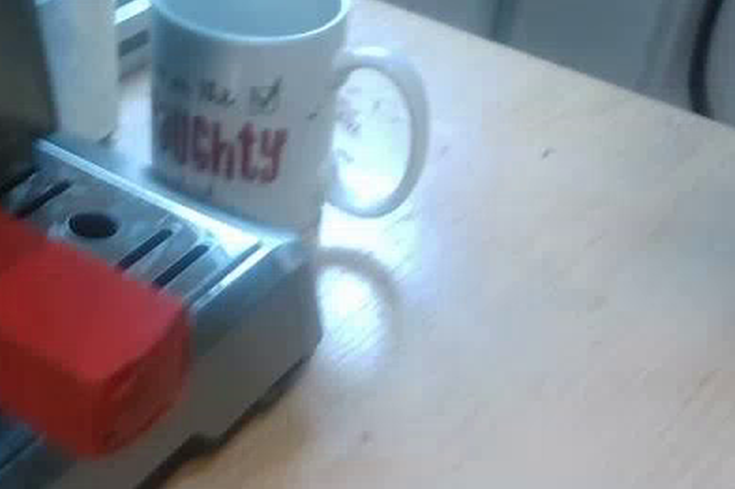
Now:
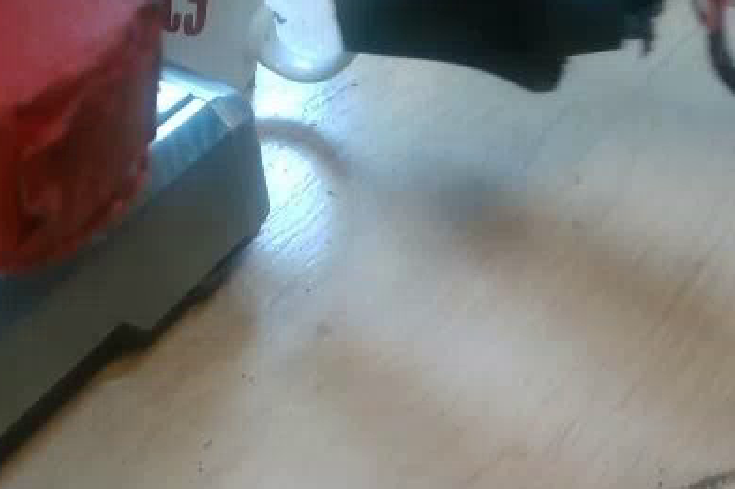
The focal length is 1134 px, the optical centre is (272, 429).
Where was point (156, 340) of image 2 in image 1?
[223, 445]
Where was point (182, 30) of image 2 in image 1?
[259, 180]
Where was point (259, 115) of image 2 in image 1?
[324, 246]
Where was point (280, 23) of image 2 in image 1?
[347, 163]
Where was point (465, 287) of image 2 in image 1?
[492, 400]
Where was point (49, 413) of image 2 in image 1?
out of view
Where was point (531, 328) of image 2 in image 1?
[548, 438]
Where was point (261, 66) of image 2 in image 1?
[327, 204]
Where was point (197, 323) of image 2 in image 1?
[259, 430]
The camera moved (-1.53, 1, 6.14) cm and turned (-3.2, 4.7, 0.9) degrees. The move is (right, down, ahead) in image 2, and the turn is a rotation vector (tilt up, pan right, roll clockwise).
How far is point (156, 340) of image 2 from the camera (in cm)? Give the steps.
Match in image 1: (223, 445)
Lens distortion: small
Without the rotation = (223, 445) rotated by (3.2, -4.7, -0.9) degrees = (129, 383)
Disparity in y = 383 − 340 = 43 px
Pixels from centre = 383 − 429 = -46 px
Depth = (focal length × move down − pixels from centre × move ahead) ÷ disparity = (1134 × 1 − (-46) × 6.14) ÷ 43 = (1134 − (-282.44)) ÷ 43 = 1416.44 ÷ 43 = 32.9 cm
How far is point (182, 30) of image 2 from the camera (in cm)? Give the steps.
Match in image 1: (259, 180)
Lens distortion: small
Without the rotation = (259, 180) rotated by (3.2, -4.7, -0.9) degrees = (160, 112)
Disparity in y = 112 − 30 = 82 px
Pixels from centre = 112 − 429 = -317 px
Depth = (focal length × move down − pixels from centre × move ahead) ÷ disparity = (1134 × 1 − (-317) × 6.14) ÷ 82 = (1134 − (-1946.38)) ÷ 82 = 3080.38 ÷ 82 = 37.6 cm
